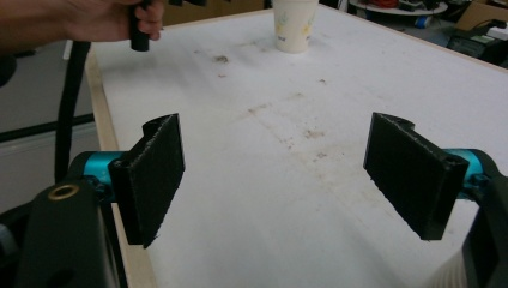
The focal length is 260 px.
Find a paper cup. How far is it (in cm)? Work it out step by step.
Pixel: (286, 16)
Edge pixels: (274, 26), (310, 26)
Size in pixels = 310 − 274 = 36 px
Real size ≈ 5.5 cm
Depth = focal length × real size / size in pixels = 260 × 5.5 / 36 = 39.7 cm
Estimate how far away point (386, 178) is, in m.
0.099
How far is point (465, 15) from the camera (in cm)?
212.4
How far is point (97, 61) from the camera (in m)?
0.390
